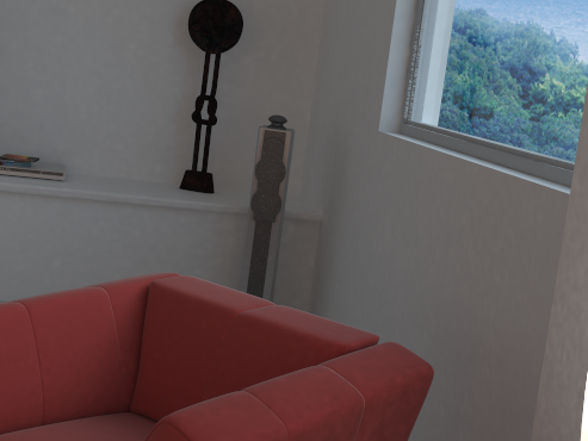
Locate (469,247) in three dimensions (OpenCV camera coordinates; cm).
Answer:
(63, 10, 381)

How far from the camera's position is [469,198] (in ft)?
12.6

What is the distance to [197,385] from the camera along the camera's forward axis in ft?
10.2

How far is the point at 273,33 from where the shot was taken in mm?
6356

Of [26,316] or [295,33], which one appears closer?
[26,316]

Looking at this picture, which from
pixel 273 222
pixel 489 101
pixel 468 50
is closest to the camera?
pixel 489 101

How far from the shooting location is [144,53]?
6226mm

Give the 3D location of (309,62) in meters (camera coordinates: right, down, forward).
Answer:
(0.09, -0.97, 6.43)

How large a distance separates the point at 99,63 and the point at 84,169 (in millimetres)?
638

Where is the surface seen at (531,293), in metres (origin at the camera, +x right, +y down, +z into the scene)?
(0.73, 0.23, 3.29)

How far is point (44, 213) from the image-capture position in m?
5.68

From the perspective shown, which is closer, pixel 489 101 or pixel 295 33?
pixel 489 101

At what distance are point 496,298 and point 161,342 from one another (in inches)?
44.3

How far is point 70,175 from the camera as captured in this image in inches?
242

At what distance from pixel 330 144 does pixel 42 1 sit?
1.87 metres

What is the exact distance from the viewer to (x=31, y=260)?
571 centimetres

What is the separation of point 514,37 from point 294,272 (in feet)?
8.10

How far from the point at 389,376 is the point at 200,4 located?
12.2 feet

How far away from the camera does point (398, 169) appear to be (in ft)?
15.4

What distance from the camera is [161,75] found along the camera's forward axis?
6266mm

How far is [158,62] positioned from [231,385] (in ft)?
11.7

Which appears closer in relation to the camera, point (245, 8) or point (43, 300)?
point (43, 300)

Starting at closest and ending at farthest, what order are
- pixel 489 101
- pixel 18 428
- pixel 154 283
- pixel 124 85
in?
pixel 18 428
pixel 154 283
pixel 489 101
pixel 124 85
